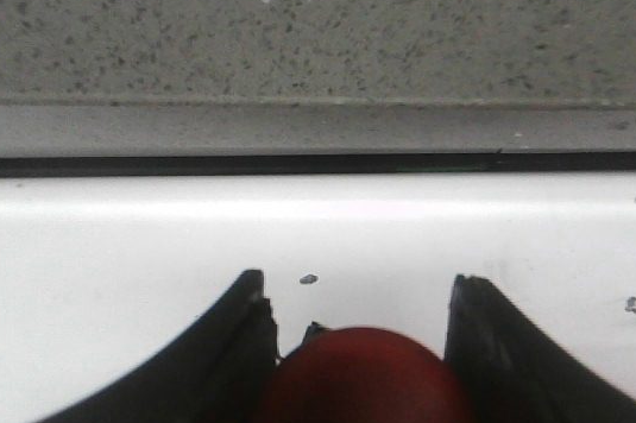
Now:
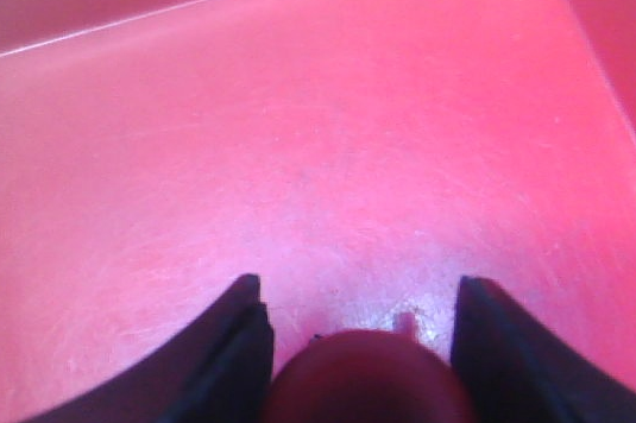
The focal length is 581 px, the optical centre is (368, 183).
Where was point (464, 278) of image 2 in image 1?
on the gripper
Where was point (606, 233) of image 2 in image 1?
out of view
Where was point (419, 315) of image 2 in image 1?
out of view
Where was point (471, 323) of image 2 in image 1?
on the gripper
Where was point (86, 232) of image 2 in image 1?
out of view
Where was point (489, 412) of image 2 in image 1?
on the gripper
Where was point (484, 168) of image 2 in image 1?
out of view
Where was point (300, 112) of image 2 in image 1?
out of view
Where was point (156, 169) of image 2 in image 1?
out of view
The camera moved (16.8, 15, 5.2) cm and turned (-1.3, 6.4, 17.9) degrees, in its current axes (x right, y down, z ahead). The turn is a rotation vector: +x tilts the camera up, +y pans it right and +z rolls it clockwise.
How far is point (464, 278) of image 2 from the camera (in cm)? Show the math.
Same point in image 1: it moves with the camera, so can't triangulate
Estimated depth ≈ 10.4 cm
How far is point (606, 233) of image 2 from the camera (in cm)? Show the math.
Same point in image 1: out of view, so can't triangulate
Estimated depth ≈ 18.7 cm
